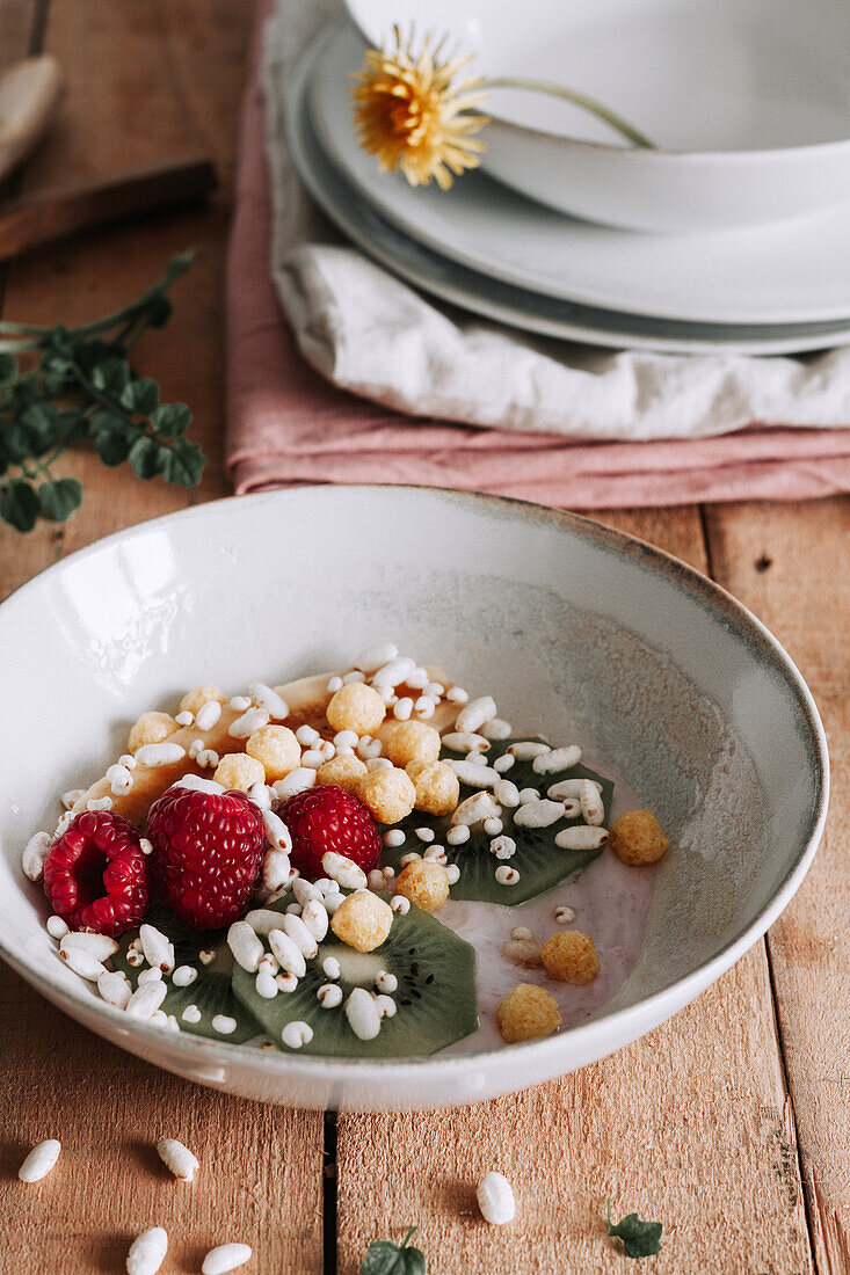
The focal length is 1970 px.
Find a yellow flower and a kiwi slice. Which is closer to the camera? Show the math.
Yellow flower: pixel (418, 113), depth ≈ 46.0 cm
Kiwi slice: pixel (414, 998), depth ≈ 36.9 cm
Compare the depths: 36.9 < 46.0
Closer: kiwi slice
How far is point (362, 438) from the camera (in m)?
0.51
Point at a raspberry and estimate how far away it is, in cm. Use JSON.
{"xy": [205, 853], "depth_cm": 37.3}
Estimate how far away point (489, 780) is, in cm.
41.1
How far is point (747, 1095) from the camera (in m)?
0.38
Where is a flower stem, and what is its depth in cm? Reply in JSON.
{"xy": [575, 102], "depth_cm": 50.7}
